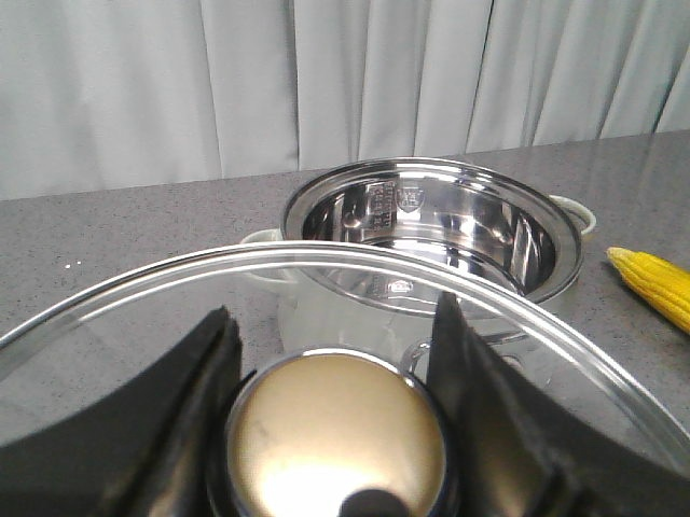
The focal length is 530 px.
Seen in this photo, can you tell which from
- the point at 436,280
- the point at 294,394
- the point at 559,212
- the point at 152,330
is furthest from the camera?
the point at 152,330

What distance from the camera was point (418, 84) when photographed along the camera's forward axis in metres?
0.804

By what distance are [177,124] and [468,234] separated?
16.93 inches

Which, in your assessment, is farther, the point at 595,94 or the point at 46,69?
the point at 595,94

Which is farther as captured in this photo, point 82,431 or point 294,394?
point 294,394

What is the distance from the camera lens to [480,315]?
187 mm

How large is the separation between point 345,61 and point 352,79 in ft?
0.090

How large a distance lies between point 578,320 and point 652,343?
0.066 meters

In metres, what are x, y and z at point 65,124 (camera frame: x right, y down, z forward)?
(-0.358, -0.141, 0.680)

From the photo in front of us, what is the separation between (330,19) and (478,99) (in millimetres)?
276

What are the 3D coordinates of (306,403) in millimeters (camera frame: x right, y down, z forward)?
(-7, 31, 97)

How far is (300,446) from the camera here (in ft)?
0.297

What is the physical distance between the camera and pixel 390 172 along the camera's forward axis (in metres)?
0.514

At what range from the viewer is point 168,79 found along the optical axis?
2.242ft

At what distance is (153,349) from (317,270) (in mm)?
314

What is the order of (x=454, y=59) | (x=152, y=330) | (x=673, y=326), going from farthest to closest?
(x=454, y=59) > (x=673, y=326) > (x=152, y=330)

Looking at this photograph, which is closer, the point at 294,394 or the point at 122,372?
the point at 294,394

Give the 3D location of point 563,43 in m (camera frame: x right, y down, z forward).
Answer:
(0.335, -0.294, 0.821)

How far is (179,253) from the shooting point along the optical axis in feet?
2.023

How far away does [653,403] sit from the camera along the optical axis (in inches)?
6.06

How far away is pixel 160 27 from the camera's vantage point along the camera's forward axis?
0.647m

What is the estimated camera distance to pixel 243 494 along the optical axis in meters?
0.084
